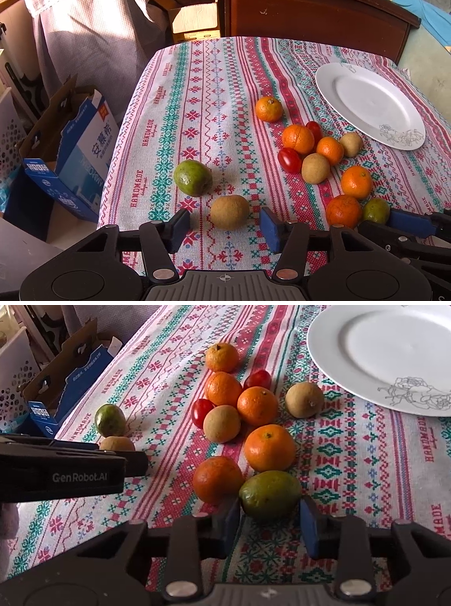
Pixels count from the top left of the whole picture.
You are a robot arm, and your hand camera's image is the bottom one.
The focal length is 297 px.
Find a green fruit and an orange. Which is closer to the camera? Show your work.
Green fruit: at (270, 495), depth ≈ 14.1 cm
Orange: at (218, 479), depth ≈ 17.1 cm
Comparison: 14.1 < 17.1
Answer: green fruit
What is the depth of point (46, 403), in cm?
49.0
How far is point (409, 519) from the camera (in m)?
0.151
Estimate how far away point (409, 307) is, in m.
0.293
